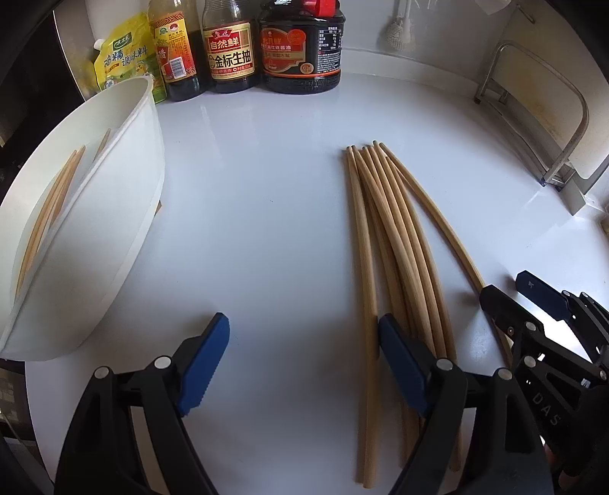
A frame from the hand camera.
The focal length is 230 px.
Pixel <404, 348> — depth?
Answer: I'd say 83 mm.
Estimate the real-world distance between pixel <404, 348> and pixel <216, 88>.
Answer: It's about 340 mm.
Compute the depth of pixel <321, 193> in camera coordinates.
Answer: 160 mm.
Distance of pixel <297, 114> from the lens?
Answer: It's 208 mm away.
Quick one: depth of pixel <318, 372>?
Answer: I'd estimate 110 mm.
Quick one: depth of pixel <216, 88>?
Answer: 237 mm, roughly.
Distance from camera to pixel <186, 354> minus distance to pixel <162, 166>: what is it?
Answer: That's about -72 mm.
